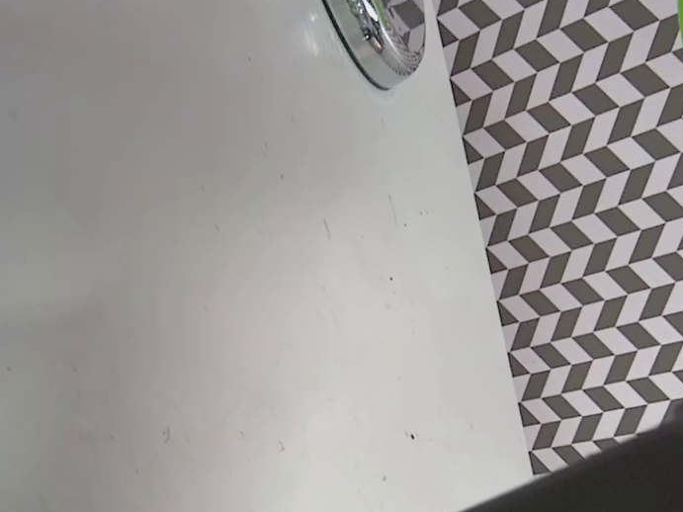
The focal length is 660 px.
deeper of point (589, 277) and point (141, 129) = point (589, 277)
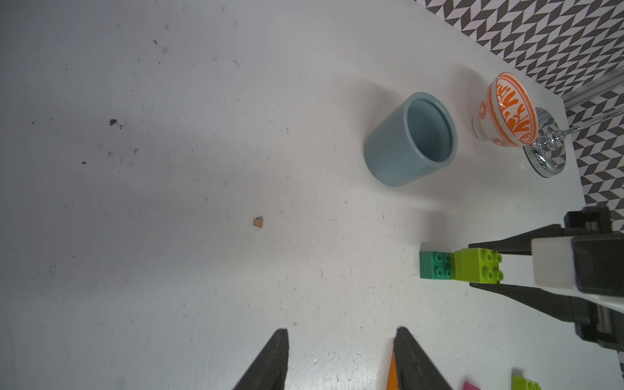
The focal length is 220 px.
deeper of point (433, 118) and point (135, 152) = point (433, 118)
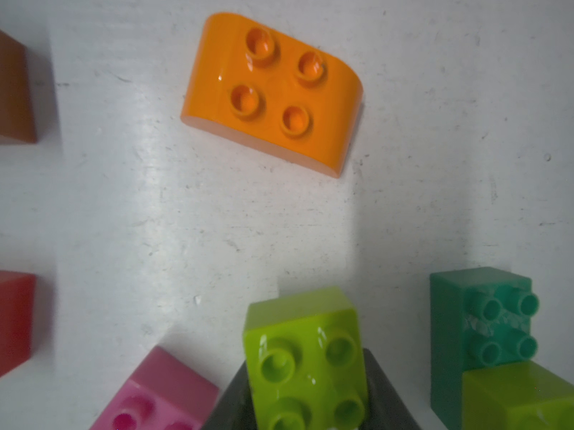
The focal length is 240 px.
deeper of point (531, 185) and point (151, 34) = point (531, 185)
